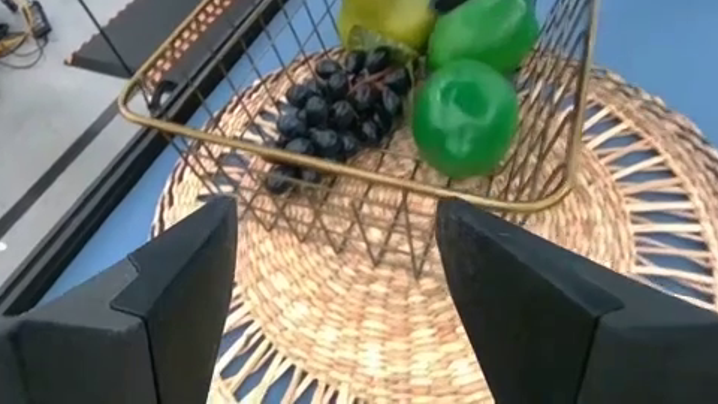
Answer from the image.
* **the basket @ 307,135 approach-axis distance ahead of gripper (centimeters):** 21.3
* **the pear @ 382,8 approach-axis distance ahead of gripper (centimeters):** 28.9
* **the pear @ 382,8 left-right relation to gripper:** right
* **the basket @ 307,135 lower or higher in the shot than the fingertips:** higher
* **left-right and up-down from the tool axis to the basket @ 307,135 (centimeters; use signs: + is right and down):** [-0.3, 5.4]
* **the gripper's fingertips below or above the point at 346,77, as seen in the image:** below
